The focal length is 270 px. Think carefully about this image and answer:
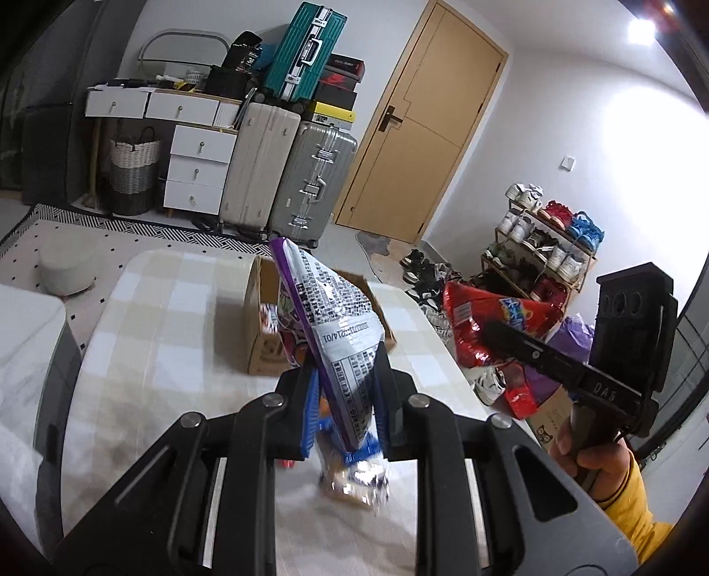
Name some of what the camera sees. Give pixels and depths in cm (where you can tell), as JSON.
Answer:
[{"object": "yellow sleeve", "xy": [638, 510]}, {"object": "table", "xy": [146, 319], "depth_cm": 36.0}]

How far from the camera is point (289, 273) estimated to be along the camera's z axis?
0.109 m

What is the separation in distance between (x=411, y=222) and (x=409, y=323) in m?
2.070

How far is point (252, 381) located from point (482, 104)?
109.20 inches

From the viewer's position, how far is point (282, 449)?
0.212 ft

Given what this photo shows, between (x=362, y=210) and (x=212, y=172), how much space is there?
1.354 metres

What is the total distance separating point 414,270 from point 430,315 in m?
0.554

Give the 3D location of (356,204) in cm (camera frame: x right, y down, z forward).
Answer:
(7.7, -61.3, 227.2)

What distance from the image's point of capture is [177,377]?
0.315 meters

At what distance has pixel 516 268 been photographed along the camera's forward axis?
154.9 centimetres

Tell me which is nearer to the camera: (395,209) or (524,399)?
(524,399)

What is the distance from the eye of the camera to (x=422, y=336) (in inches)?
25.10

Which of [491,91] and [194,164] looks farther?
[491,91]

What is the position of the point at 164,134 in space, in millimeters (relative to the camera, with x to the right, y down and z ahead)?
(-1140, -889, 1246)

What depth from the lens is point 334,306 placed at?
111mm

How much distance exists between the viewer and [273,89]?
1.183 metres

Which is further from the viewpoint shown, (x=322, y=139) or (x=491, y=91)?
(x=491, y=91)

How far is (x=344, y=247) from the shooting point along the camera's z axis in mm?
1989
